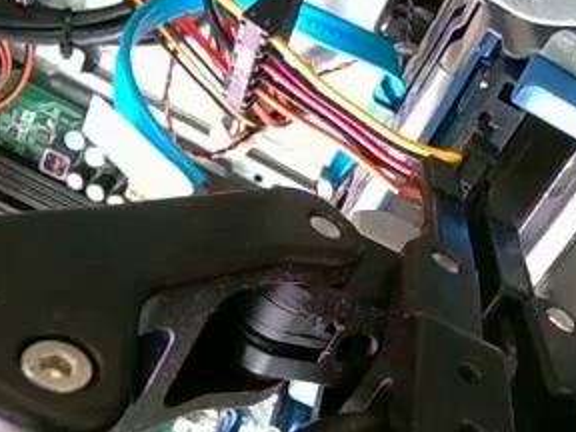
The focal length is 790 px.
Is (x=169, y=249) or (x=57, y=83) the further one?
(x=57, y=83)

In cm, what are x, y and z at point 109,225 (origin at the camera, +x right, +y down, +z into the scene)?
(-2.1, 0.1, 9.7)

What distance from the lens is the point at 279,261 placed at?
105 mm

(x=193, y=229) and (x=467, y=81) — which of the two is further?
(x=467, y=81)

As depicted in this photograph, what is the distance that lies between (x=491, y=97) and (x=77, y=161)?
0.222m

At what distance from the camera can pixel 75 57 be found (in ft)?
1.070

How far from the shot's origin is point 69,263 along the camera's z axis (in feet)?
0.290

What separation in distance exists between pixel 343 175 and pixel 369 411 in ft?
0.525

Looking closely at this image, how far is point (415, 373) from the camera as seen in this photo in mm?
88

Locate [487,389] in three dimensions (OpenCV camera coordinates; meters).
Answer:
(0.023, 0.020, 0.089)

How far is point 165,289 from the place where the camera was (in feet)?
0.298

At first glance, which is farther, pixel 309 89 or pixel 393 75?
pixel 393 75

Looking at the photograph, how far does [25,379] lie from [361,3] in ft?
0.791

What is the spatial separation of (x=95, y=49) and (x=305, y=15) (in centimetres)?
15.5

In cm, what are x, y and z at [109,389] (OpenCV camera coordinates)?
(-1.6, 1.6, 7.5)

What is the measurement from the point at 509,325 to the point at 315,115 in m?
0.062

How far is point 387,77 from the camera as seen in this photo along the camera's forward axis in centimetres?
22.2

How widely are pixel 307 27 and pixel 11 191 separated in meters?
0.196

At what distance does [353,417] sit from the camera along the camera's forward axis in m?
0.088

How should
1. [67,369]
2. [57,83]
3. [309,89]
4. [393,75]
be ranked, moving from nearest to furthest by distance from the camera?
1. [67,369]
2. [309,89]
3. [393,75]
4. [57,83]

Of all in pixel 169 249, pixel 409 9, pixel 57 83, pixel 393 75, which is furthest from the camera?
pixel 57 83

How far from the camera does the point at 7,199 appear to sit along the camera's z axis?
1.150 feet

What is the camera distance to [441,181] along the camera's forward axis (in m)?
0.147
